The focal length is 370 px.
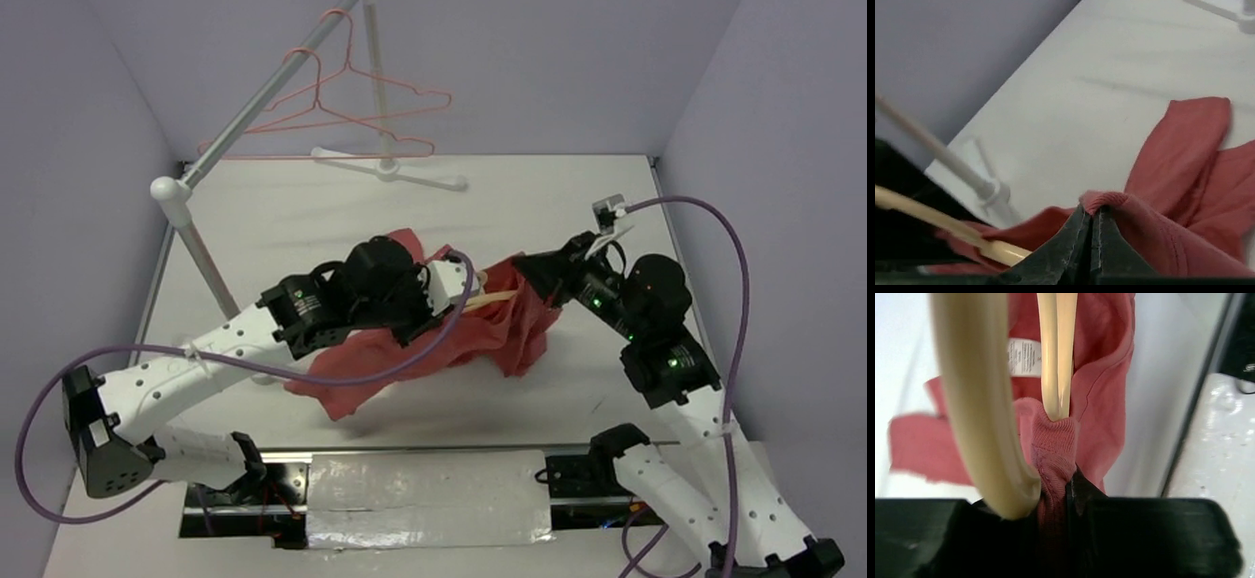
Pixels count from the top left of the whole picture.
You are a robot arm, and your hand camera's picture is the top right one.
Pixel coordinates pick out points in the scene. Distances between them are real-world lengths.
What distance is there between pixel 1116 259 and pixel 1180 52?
62.4 centimetres

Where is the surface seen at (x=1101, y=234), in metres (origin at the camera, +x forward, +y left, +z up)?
(0.103, -0.010, -0.026)

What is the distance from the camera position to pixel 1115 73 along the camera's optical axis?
70.2 centimetres

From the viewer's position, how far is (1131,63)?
2.285 ft

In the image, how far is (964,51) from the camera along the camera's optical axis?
33.61 inches

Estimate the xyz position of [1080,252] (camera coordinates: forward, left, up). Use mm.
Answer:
(92, -4, -28)

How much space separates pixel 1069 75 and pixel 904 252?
23.59 inches

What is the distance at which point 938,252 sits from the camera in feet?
0.760

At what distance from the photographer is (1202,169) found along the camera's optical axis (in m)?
0.470

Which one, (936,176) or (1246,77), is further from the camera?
(936,176)

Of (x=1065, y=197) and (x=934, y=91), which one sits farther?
(x=934, y=91)

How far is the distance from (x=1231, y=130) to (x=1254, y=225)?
149mm

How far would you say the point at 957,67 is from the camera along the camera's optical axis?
85.6cm

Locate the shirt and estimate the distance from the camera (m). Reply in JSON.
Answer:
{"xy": [1119, 205], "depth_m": 0.133}

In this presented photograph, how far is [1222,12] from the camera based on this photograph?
638 mm

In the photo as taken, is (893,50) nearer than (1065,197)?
No

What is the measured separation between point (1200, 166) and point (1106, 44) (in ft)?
1.303

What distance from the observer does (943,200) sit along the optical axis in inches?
9.30
